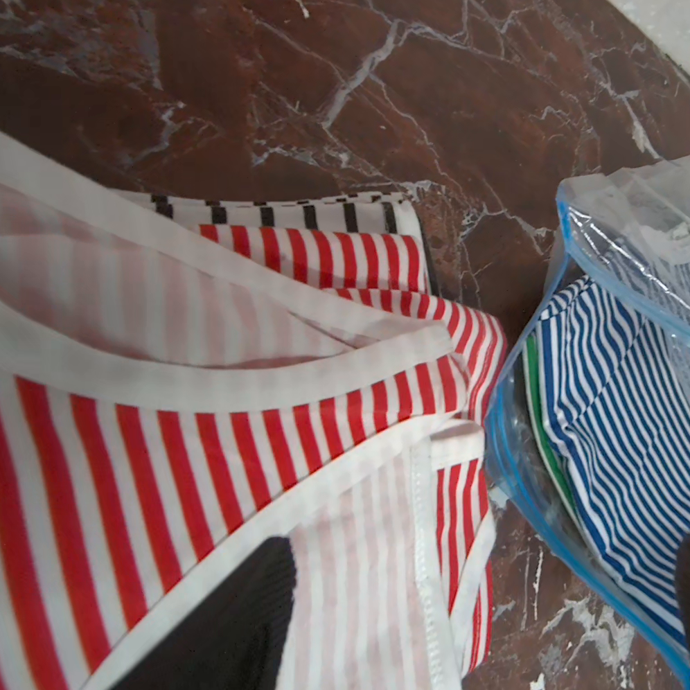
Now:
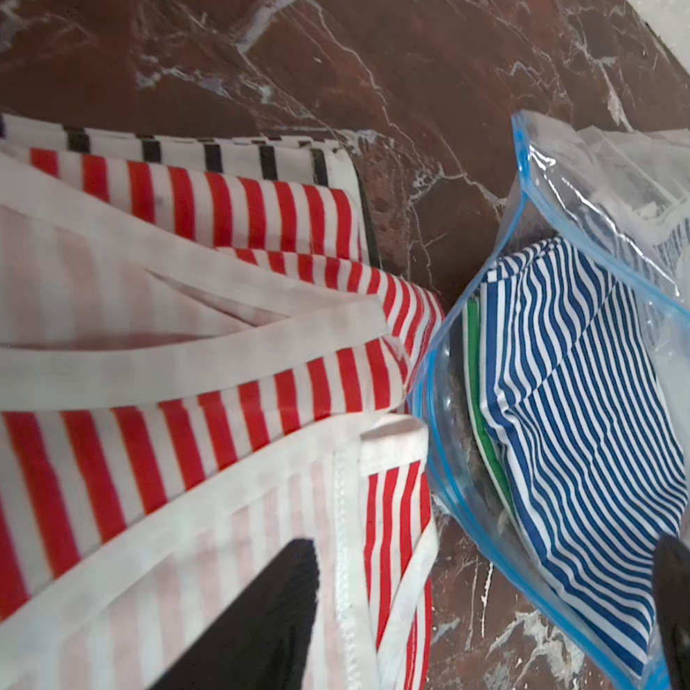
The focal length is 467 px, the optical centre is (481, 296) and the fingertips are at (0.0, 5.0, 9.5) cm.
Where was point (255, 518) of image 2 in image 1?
[356, 499]
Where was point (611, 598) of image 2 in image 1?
[663, 587]
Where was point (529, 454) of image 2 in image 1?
[587, 464]
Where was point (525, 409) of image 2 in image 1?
[581, 424]
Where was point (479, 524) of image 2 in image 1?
[544, 522]
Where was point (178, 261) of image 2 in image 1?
[303, 301]
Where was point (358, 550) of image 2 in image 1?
[431, 531]
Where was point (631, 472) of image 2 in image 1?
[674, 477]
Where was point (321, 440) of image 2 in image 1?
[403, 438]
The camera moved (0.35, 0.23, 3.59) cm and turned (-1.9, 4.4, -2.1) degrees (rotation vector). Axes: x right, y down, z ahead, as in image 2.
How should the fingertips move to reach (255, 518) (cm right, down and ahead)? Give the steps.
Same point in image 1: (356, 499)
Lens distortion: small
With the camera's turn undone = (356, 499) rotated by (1.9, -4.4, 2.1) degrees = (311, 480)
Parallax in x = 311 - 255 = 56 px
Pixels from centre = 311 - 481 = -170 px
Depth = (focal length * move right - pixels from centre * move ahead) / parallax = (467 * 0.35 - (-170) * 3.59) / 56 = (163.45 - (-610.3)) / 56 = 773.75 / 56 = 13.8 cm
Right of the camera ≈ -6.7 cm
Down from the camera ≈ 6.2 cm
Offset = (right, down, depth) - fingertips = (-6.7, 6.2, 13.8) - (0.0, 5.0, 9.5) = (-6.7, 1.2, 4.3) cm
Is that point where the fingertips would close? no
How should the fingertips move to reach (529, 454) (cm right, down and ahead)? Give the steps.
Same point in image 1: (587, 464)
Lens distortion: small, but non-square pixels can throw off triangulation
Estimated depth ≈ 24.8 cm
Right of the camera ≈ 2.6 cm
Down from the camera ≈ 7.9 cm
Offset = (right, down, depth) - fingertips = (2.6, 7.9, 24.8) - (0.0, 5.0, 9.5) = (2.6, 2.9, 15.3) cm
Is that point where the fingertips would close? no
